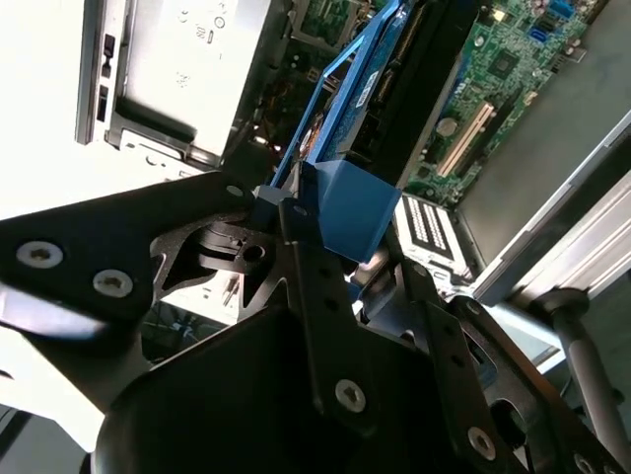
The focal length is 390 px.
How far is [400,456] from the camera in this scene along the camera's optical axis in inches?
2.58

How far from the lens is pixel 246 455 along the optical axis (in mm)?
57

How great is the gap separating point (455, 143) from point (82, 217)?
0.399 meters

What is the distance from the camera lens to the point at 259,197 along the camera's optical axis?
0.393ft

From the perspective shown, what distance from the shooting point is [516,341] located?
0.566 meters

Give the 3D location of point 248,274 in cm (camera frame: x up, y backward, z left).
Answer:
(-1.1, -11.1, 1.8)

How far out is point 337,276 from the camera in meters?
0.092

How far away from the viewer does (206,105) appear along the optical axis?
0.902 ft

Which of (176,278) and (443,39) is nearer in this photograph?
(176,278)

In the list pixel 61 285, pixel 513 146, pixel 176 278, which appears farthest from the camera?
pixel 513 146

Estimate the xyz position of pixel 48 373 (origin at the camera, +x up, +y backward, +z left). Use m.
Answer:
(-0.023, -0.063, 0.044)

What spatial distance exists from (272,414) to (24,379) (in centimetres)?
4.6

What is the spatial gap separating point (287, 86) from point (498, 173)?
0.236 m

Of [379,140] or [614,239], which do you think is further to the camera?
[614,239]

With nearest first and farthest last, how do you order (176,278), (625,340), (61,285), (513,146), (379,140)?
(61,285), (176,278), (379,140), (513,146), (625,340)

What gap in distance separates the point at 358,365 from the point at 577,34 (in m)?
0.419

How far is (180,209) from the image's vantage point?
0.091m

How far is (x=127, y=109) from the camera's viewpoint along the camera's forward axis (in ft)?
0.912

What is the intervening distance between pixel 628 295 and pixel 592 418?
1.313 m

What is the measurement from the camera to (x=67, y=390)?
0.063 metres

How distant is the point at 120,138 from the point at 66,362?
257 mm

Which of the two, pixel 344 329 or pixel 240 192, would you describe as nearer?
pixel 344 329

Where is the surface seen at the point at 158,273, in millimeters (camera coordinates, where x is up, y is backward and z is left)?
(-9, -91, 36)
